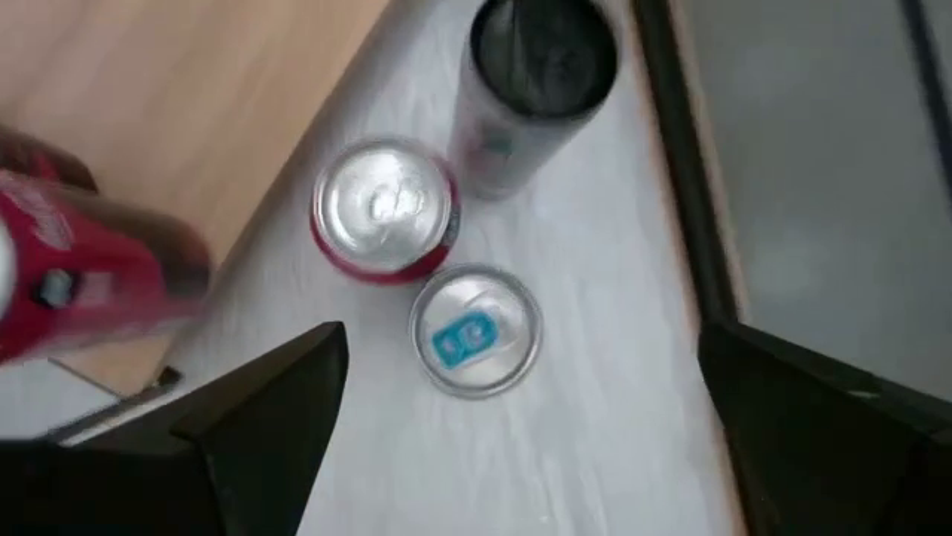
| jaw tip to the blue-topped can at (476, 331) distance | 0.078m |
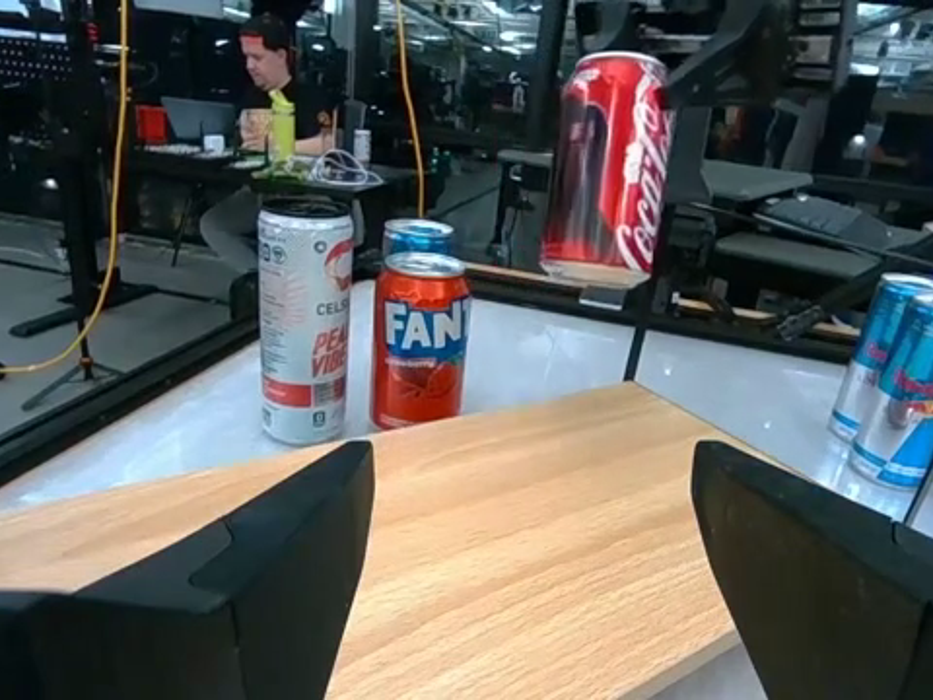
| jaw tip to the orange Fanta can distance | 0.303m |
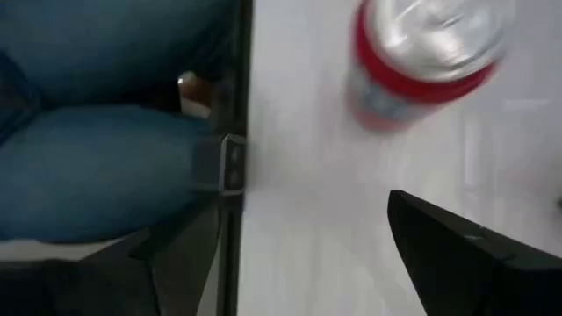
| jaw tip to the can at (421, 61) distance | 0.073m |
